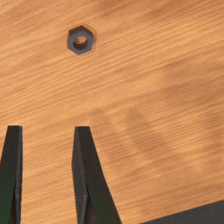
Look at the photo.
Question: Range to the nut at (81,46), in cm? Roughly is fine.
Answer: 26

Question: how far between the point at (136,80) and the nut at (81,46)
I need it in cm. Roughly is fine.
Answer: 5

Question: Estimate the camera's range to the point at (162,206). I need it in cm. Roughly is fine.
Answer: 39

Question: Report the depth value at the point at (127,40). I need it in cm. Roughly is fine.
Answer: 27

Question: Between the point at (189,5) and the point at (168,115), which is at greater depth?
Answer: point at (168,115)

